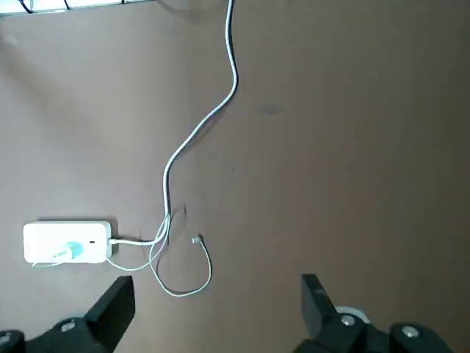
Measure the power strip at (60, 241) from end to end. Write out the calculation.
Actual span ≈ 18.8 cm
Edges: (23, 242), (109, 241)
Apparent span = √((109 − 23)² + (242 − 241)²) = 86 px
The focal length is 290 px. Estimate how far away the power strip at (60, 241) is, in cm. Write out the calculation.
Distance = focal length × actual span ÷ apparent span = 290 × 18.8 ÷ 86 = 63.4 cm
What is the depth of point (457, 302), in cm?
64.8
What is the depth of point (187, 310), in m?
0.652
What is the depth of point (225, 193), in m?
0.638
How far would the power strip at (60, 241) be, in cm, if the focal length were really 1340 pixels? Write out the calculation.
Distance = focal length × actual span ÷ apparent span = 1340 × 18.8 ÷ 86 = 292.9 cm
